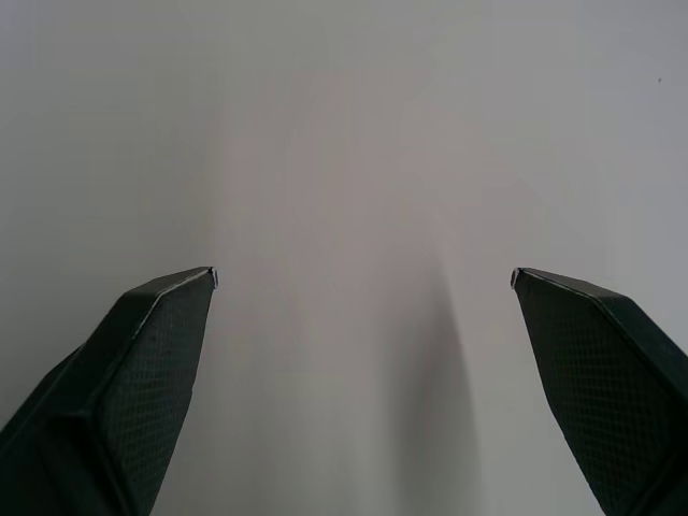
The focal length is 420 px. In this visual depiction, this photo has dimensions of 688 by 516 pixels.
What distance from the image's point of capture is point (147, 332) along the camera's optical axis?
64 mm

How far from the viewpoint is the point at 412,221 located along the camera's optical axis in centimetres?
12.8

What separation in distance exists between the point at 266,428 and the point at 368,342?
32 millimetres

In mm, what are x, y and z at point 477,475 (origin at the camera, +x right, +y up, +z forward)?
(31, -51, 97)

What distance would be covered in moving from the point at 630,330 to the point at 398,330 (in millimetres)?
57

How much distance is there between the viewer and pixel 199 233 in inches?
4.21

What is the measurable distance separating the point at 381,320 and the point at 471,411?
31 mm

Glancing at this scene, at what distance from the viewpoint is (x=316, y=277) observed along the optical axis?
112mm

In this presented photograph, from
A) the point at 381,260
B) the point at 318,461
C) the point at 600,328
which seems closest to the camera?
the point at 600,328

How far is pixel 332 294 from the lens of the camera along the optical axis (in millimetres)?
111

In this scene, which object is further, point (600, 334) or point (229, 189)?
point (229, 189)

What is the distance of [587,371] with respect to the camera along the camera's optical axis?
2.74 inches

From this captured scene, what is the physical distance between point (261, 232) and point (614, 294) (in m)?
0.081

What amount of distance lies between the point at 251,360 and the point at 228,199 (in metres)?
0.045

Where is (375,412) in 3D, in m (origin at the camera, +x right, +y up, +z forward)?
(0.008, -0.037, 0.100)

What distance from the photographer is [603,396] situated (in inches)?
2.59

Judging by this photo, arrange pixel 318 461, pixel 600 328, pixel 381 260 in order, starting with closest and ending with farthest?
pixel 600 328, pixel 318 461, pixel 381 260

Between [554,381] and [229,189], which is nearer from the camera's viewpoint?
[554,381]

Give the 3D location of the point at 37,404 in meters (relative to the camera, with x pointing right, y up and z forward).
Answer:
(-0.040, -0.019, 0.053)

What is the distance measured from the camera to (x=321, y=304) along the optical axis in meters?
0.109

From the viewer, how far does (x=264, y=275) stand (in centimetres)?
10.7

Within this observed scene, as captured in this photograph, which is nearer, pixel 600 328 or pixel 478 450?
pixel 600 328
